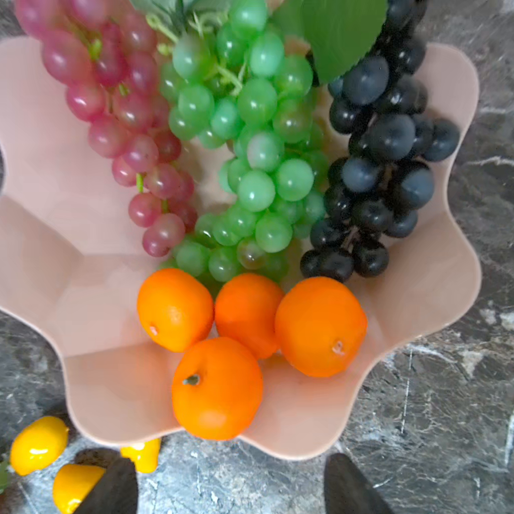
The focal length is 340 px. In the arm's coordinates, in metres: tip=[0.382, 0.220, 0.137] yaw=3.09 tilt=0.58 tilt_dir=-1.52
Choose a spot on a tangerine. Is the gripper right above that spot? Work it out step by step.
Tangerine: at (320, 316)
Where the gripper would land: (235, 419)
Gap right in the picture: about 0.038 m
Gap up in the picture: about 0.041 m
Picture right, in the arm's axes = (cos(yaw), sin(yaw)) = (cos(3.09), sin(3.09)) = (-0.999, 0.052)
Picture up, in the arm's axes = (-sin(yaw), cos(yaw)) = (-0.052, -0.999)
Move = gap right * picture right + gap up * picture up = 0.038 * (-0.999, 0.052) + 0.041 * (-0.052, -0.999) = (-0.040, -0.039) m
Goal = tip + move = (0.382, 0.220) + (-0.040, -0.039) = (0.342, 0.181) m
Length of the move = sqrt((-0.040)^2 + (-0.039)^2) = 0.056 m
Lined up (within 0.02 m)? 0.056 >= 0.02, so no
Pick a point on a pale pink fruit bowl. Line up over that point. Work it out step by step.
Pale pink fruit bowl: at (56, 262)
Where the gripper would land: (235, 419)
Gap right in the picture: about -0.102 m
Gap up in the picture: about 0.070 m
Picture right, in the arm's axes = (cos(yaw), sin(yaw)) = (cos(3.09), sin(3.09)) = (-0.999, 0.052)
Picture up, in the arm's axes = (-sin(yaw), cos(yaw)) = (-0.052, -0.999)
Move = gap right * picture right + gap up * picture up = -0.102 * (-0.999, 0.052) + 0.070 * (-0.052, -0.999) = (0.098, -0.075) m
Goal = tip + move = (0.382, 0.220) + (0.098, -0.075) = (0.480, 0.145) m
Length of the move = sqrt(0.098^2 + (-0.075)^2) = 0.123 m
Lined up already (within 0.02 m)? 0.123 >= 0.02, so no
